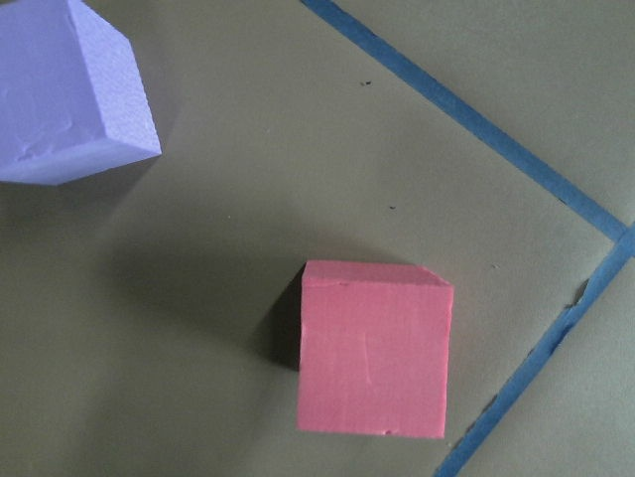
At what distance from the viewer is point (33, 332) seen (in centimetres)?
24.5

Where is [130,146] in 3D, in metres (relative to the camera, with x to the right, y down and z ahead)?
(-0.083, -0.040, 0.203)

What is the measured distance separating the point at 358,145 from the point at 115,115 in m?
0.12

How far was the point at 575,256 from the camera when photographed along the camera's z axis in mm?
238

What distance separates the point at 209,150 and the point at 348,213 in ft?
0.26

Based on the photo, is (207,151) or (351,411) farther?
(207,151)

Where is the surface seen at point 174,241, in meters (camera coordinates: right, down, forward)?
(-0.076, 0.003, 0.242)

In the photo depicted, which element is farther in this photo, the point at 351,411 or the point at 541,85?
the point at 541,85

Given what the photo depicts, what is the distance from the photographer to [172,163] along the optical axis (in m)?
0.24

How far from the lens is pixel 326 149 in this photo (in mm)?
238

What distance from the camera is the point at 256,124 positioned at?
0.780 ft

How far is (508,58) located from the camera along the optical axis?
0.23 metres

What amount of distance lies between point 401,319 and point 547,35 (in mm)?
167

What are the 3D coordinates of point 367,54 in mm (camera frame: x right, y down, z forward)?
(25, -93, 235)

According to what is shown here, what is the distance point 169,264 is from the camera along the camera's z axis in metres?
0.24

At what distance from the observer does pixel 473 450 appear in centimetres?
24.5

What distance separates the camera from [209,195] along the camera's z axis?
9.46 inches

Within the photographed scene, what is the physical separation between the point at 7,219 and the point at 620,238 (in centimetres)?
32.2

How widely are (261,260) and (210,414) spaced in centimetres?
8.7

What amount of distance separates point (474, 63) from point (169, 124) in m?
0.16
